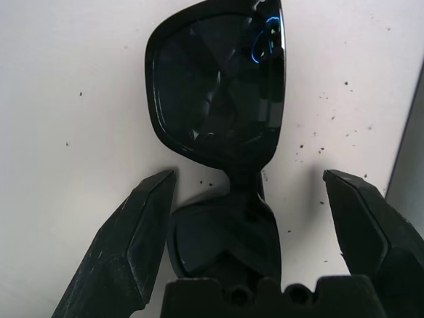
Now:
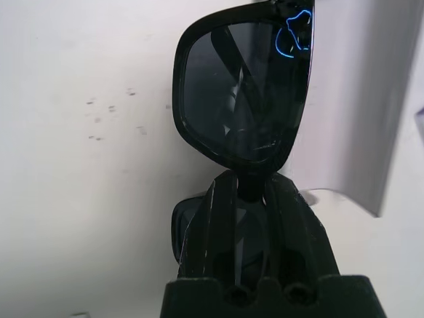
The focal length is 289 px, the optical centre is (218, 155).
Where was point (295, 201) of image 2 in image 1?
on the gripper
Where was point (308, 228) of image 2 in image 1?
on the gripper
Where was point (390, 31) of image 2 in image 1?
out of view
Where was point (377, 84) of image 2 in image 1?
out of view
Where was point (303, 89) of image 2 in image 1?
on the gripper
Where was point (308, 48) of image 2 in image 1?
on the gripper
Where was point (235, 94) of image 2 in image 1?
moved
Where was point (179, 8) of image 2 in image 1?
[342, 17]
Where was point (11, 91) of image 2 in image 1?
[111, 128]
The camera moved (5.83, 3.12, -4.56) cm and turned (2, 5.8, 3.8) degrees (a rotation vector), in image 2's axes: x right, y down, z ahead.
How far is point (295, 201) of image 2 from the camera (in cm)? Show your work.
Same point in image 1: it moves with the camera, so can't triangulate
Depth ≈ 10.2 cm
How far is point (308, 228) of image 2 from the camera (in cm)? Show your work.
Same point in image 1: it moves with the camera, so can't triangulate
Depth ≈ 8.9 cm
